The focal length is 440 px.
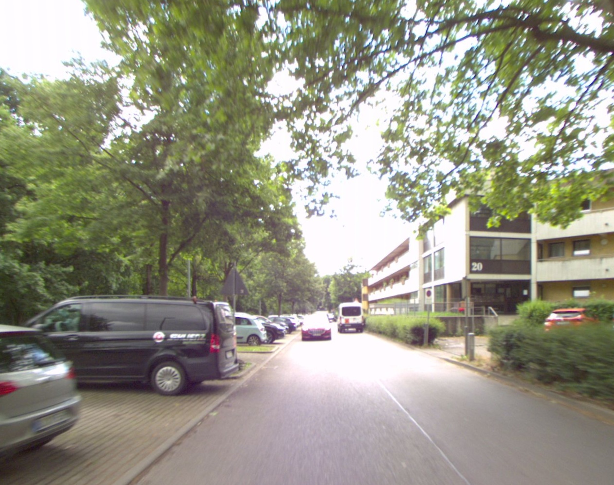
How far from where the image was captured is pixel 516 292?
31942mm

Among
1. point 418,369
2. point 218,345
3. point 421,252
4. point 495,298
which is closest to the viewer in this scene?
point 218,345

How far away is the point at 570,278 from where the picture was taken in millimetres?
27238

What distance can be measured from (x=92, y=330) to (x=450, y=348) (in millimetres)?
14264

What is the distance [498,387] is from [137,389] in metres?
7.34

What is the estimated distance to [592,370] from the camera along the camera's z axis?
6.25 metres

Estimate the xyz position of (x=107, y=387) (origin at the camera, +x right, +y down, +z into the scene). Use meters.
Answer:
(-3.80, 2.77, 8.17)

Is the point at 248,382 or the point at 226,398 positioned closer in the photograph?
the point at 226,398

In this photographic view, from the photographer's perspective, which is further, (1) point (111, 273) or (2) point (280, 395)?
(1) point (111, 273)

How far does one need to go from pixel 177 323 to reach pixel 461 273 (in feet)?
79.0

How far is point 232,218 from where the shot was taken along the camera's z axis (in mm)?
11567

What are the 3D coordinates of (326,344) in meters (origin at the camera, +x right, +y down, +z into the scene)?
(1.07, 5.49, 23.08)

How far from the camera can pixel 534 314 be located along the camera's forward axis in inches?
892

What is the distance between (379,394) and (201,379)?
3603 mm

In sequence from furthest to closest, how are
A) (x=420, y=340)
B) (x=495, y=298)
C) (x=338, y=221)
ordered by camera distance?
(x=495, y=298)
(x=420, y=340)
(x=338, y=221)

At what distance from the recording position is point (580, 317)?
18772 mm

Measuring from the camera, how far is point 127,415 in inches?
280

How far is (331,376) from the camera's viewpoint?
11.7 m

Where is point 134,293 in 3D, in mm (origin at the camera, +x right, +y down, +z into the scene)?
(-16140, 4913, 41540)

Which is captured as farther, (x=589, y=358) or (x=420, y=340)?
(x=420, y=340)

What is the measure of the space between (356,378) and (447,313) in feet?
58.3

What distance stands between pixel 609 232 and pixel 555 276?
13.1 ft

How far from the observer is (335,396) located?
8.69m
